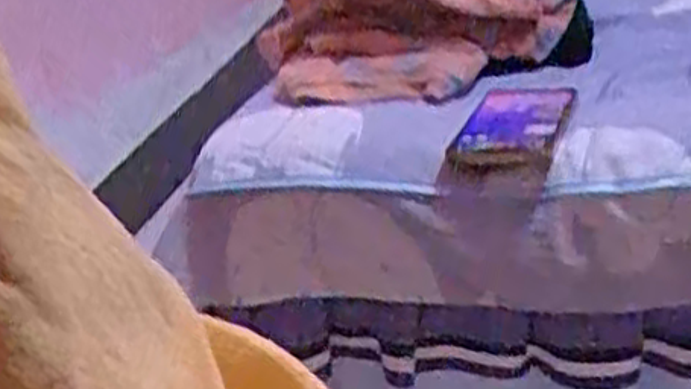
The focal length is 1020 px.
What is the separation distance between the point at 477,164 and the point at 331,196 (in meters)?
0.119

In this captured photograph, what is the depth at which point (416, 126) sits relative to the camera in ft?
2.676

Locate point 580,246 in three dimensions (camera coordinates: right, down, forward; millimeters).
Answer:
(167, 37, 718)

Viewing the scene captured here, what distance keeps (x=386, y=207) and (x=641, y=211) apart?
18.9 centimetres

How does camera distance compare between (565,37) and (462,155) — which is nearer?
(462,155)

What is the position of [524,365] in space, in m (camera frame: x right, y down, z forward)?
(0.137, 0.131, 0.779)

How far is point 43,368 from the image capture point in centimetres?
18.2

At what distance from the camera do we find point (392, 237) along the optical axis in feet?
2.506

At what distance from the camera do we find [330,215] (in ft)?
2.535

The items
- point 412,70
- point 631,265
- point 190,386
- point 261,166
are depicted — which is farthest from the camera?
point 412,70

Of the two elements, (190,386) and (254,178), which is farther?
(254,178)

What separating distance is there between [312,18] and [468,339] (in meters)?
0.394

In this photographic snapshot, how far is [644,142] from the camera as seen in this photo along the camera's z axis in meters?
0.726

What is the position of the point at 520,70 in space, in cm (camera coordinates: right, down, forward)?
(15.9, -11.3, 92.1)

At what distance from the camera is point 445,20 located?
93.6 centimetres

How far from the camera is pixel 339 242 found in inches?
30.82

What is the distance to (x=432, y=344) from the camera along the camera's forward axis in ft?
2.622

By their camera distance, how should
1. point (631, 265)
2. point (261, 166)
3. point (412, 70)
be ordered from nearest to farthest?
1. point (631, 265)
2. point (261, 166)
3. point (412, 70)

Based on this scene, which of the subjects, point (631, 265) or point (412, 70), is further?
point (412, 70)

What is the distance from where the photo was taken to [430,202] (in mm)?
753

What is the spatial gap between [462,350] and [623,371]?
12.3 centimetres

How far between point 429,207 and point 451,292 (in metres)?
0.071

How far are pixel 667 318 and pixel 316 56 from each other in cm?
41.3
